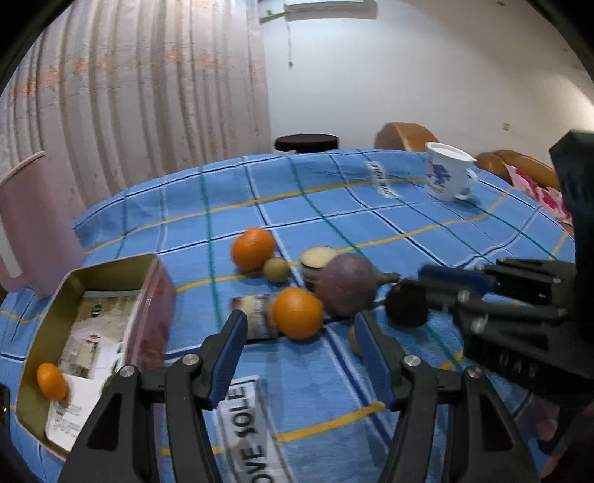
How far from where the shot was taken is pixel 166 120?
0.988 meters

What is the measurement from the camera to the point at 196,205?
33.6 centimetres

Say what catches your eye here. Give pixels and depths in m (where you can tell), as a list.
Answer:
- small greenish fruit (277, 270): 0.204 m
- pink open tin (74, 346)
- printed label (249, 427): 0.109 m
- large purple fruit (346, 284): 0.153 m
- small jar (316, 266)

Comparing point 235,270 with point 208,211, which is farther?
point 208,211

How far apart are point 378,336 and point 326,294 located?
0.232ft

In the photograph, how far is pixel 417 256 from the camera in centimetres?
23.3

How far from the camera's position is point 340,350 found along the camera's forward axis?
153mm

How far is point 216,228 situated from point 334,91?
2.455 m

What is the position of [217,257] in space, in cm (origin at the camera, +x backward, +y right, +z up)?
(-24.9, -9.3, -0.2)

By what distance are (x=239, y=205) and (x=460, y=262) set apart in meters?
0.319

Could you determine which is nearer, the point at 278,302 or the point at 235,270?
the point at 278,302

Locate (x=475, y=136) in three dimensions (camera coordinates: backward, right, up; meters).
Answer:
(-1.840, 2.112, 1.429)

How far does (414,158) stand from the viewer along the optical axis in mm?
426

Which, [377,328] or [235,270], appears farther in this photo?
[235,270]

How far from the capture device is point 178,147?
1.116 meters

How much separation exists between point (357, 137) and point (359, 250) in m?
2.459

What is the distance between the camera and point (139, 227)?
1.012 ft

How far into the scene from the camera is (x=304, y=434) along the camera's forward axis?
0.105 metres
